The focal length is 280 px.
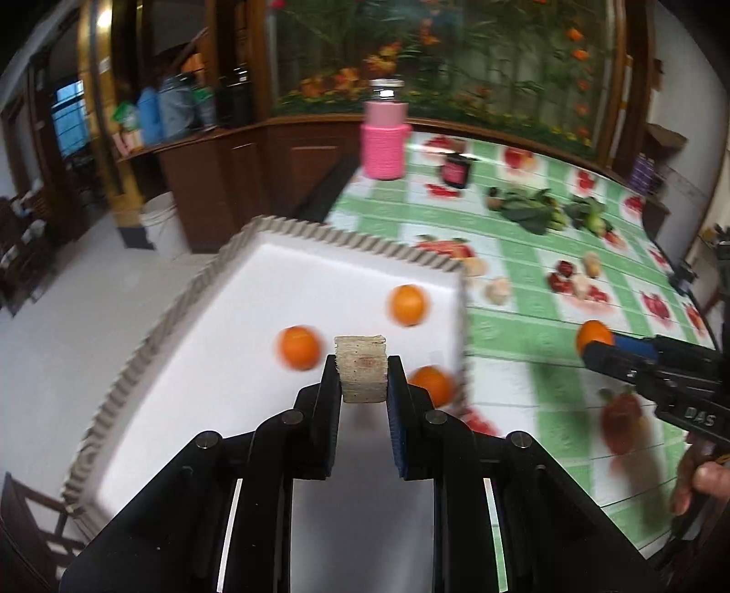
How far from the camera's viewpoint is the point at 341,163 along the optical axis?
54.6 cm

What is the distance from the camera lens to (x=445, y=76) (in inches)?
37.82

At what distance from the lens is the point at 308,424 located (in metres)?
0.076

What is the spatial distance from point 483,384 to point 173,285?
1.630m

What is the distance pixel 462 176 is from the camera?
45.2 cm

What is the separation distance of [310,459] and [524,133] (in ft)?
5.015

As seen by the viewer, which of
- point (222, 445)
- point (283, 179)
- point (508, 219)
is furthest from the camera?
point (283, 179)

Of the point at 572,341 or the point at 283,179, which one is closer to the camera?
the point at 572,341

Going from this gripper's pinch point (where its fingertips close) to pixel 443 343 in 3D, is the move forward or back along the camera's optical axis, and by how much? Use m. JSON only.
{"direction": "forward", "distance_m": 0.099}

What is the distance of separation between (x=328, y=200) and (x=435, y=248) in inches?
7.03

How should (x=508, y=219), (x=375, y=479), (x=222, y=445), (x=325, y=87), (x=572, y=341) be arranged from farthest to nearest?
(x=325, y=87) > (x=508, y=219) > (x=572, y=341) > (x=375, y=479) > (x=222, y=445)

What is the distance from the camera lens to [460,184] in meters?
0.465

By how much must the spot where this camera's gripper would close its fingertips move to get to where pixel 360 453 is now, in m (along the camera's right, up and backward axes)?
(-0.001, -0.064, -0.030)

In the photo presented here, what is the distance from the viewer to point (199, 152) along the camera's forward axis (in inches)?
42.08

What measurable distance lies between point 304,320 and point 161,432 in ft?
0.496

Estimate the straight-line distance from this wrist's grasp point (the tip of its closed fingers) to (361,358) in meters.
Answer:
0.026

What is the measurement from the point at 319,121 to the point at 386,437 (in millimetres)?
1307

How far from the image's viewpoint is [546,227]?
0.378 meters

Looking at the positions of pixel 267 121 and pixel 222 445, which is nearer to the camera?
pixel 222 445

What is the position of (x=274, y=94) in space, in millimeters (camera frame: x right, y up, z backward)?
(-428, 1004, -1074)

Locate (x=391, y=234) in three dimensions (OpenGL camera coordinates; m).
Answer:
(0.038, 0.081, -0.352)

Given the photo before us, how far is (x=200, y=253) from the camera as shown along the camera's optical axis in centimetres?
153.7

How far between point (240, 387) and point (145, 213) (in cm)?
180.9

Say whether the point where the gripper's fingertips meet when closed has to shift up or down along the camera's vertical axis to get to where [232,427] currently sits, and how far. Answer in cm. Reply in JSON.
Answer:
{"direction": "down", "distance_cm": 5.3}

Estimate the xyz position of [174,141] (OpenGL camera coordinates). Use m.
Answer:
(-0.939, 0.788, -1.020)

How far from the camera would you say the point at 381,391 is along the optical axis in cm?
11.0

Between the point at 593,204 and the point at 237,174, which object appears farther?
the point at 237,174
